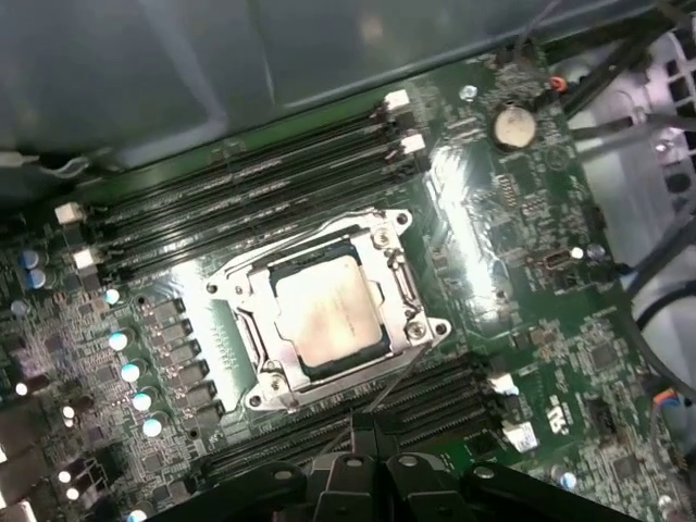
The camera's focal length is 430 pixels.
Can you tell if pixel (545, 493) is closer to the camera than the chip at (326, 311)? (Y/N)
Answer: Y.
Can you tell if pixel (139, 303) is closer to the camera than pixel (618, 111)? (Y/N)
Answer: Y.
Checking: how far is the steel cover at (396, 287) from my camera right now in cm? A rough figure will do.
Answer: 20
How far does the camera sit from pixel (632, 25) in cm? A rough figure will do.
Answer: 23
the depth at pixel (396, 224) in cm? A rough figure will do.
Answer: 20
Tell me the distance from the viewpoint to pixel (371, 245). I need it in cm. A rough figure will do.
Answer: 20
